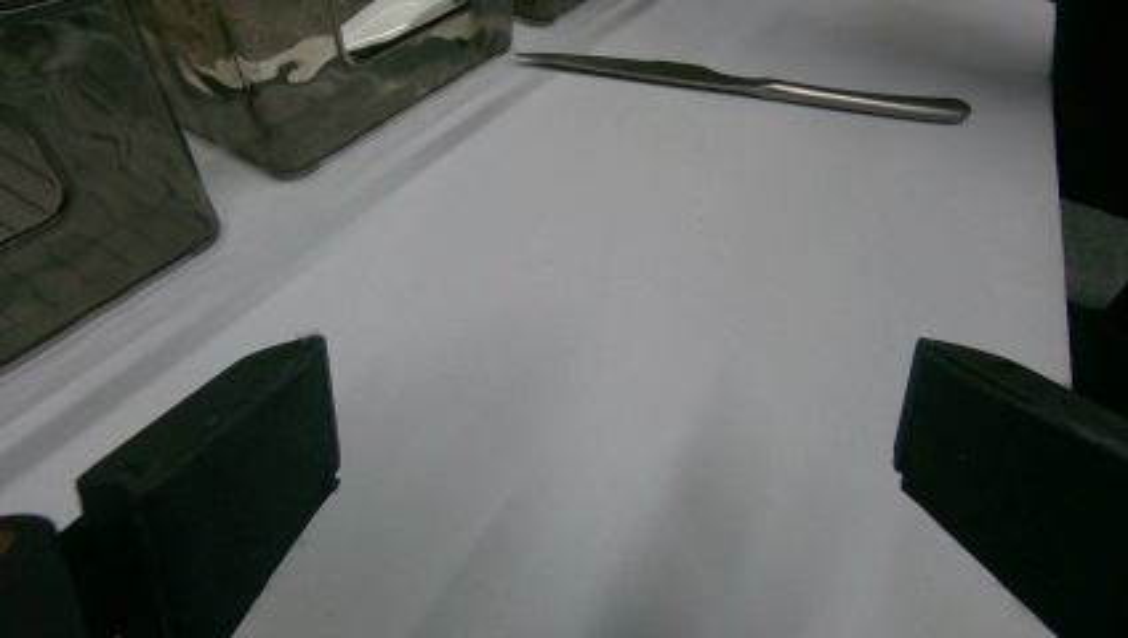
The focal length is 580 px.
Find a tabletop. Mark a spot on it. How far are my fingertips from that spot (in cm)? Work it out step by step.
Where the fingertips would meet: pixel (613, 358), depth ~ 11.4 cm
Tabletop: pixel (637, 304), depth ~ 18.9 cm
Forward = object depth - fingertip depth = 18.9 - 11.4 = 7.5 cm
Right of the fingertips ~ 1.4 cm
Down from the fingertips ~ -1.3 cm
Distance = sqrt(forward**2 + right**2 + down**2) = sqrt(7.5**2 + 1.4**2 + (-1.3)**2) = 7.7 cm
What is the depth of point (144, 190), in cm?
16.0
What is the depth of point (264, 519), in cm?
6.9
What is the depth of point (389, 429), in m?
0.152
